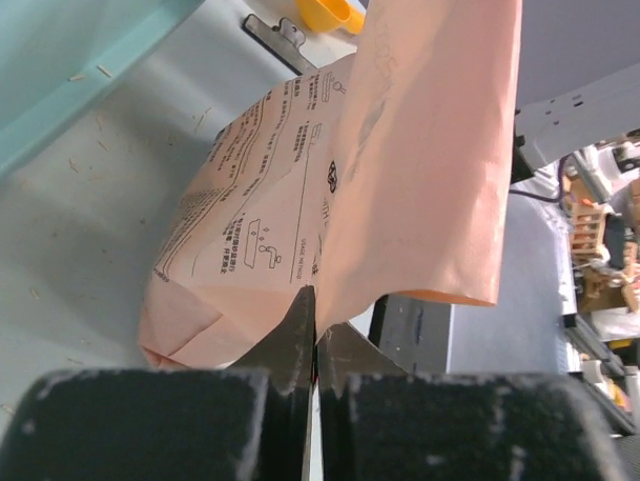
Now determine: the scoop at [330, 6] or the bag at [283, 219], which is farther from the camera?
The scoop
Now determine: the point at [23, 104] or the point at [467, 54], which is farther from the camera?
The point at [23, 104]
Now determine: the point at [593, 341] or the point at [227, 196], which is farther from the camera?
The point at [593, 341]
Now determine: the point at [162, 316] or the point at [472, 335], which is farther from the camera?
The point at [472, 335]
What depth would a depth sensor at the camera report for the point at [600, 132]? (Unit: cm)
Approximately 43.5 cm
